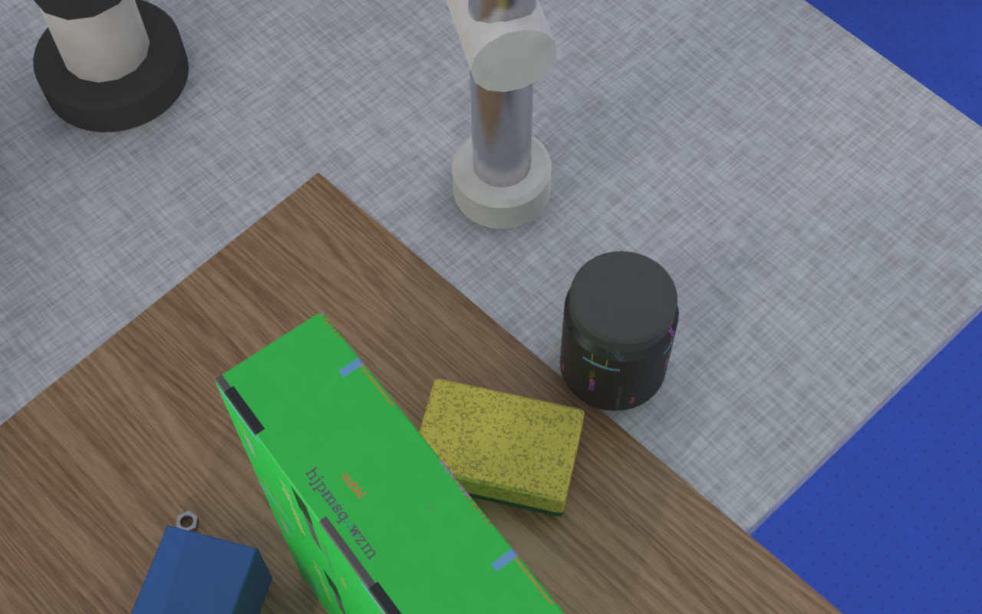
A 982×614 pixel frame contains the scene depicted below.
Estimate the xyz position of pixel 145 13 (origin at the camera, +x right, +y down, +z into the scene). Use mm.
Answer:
(-271, -230, 1004)

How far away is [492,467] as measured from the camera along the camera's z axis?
2.677 feet

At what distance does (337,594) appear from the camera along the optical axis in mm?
661

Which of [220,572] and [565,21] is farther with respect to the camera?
[565,21]

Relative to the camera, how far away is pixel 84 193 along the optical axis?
962 mm

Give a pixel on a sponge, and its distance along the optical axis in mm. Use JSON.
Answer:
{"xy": [504, 444], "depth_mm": 824}

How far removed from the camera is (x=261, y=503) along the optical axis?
0.838 m

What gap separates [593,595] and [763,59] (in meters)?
0.462

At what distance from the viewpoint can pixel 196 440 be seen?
86.0 centimetres

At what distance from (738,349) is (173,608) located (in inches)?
16.26

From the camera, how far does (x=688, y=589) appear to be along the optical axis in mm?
806

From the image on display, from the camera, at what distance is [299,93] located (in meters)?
1.008

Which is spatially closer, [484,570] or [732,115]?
[484,570]

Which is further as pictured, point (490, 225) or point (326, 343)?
point (490, 225)

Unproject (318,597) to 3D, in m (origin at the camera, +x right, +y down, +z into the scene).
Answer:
(-0.107, 0.180, 0.793)

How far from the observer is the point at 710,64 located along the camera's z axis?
101.8cm

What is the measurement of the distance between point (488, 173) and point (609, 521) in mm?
259

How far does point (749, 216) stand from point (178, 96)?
450mm

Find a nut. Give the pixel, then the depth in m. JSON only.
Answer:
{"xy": [186, 516], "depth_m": 0.829}
